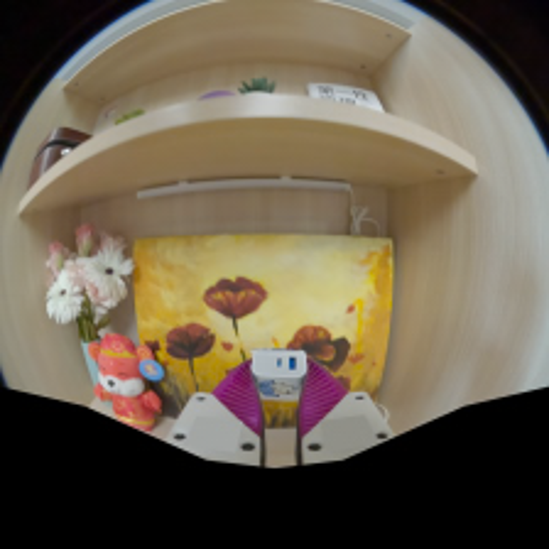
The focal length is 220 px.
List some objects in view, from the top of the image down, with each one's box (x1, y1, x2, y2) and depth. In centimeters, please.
white light bar: [137, 179, 350, 199]; 36.5 cm
pink flower: [98, 233, 125, 250]; 32.7 cm
yellow flower painting: [135, 235, 392, 417]; 36.4 cm
white flower: [83, 243, 135, 309]; 31.9 cm
pink flower: [86, 282, 115, 309]; 29.2 cm
white flower: [93, 304, 108, 324]; 32.9 cm
red plush toy: [88, 333, 164, 431]; 30.2 cm

